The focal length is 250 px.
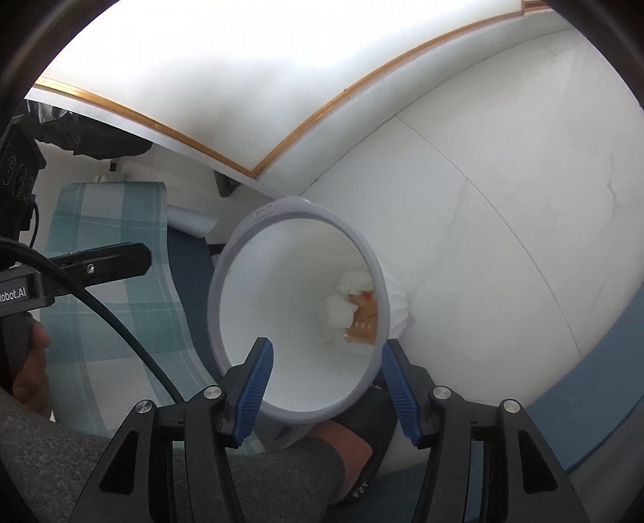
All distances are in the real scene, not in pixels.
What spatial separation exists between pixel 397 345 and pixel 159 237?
1.209 ft

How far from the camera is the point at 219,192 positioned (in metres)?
0.568

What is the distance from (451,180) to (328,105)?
9.00 inches

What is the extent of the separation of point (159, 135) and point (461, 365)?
0.512m

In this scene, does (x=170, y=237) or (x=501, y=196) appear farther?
(x=170, y=237)

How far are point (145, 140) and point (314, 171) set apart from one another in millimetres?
369

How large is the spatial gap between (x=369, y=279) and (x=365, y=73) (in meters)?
0.342

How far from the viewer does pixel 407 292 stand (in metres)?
0.356

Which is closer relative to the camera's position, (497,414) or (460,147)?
(497,414)

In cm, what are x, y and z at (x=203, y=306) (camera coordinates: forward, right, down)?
(33.9, -18.8, 4.0)

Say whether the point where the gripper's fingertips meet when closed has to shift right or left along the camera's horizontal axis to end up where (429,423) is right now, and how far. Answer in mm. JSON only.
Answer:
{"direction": "right", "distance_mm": 31}

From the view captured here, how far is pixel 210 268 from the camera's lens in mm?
400

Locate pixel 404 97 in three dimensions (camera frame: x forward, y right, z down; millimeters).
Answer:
(352, 141, -339)

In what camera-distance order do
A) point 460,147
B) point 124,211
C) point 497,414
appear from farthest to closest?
point 460,147
point 124,211
point 497,414

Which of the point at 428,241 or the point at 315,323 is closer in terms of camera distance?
the point at 428,241

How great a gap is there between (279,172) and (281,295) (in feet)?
0.694

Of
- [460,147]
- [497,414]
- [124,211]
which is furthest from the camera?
[460,147]

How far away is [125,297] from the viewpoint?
22.5 cm

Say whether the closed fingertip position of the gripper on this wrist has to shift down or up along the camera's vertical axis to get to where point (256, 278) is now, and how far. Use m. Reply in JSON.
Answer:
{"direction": "up", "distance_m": 0.039}

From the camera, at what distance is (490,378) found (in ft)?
0.936

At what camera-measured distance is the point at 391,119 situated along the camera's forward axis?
390mm

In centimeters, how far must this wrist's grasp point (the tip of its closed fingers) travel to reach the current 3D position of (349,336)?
27.3

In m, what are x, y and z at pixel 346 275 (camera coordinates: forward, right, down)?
(0.406, 0.030, -0.007)

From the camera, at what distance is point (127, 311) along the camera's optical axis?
220 millimetres

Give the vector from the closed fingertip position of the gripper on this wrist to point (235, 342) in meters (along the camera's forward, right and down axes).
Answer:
(0.124, -0.103, 0.033)

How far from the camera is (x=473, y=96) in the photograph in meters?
0.319

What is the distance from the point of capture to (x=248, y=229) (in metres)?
0.225
